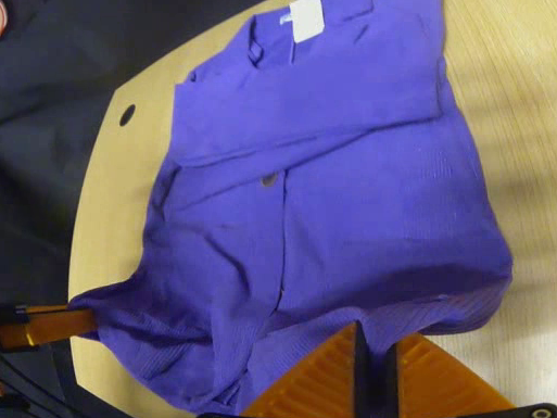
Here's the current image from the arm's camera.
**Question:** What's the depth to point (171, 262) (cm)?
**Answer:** 38.5 centimeters or so.

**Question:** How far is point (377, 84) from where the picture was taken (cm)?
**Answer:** About 30.4 centimeters.

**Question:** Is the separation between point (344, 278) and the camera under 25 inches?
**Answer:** yep

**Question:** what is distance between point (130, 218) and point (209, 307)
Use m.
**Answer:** I'd say 0.260 meters.

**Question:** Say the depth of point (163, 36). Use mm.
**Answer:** 585 millimeters.

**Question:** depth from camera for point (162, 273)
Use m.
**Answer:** Point (162, 273) sits about 0.387 meters away.

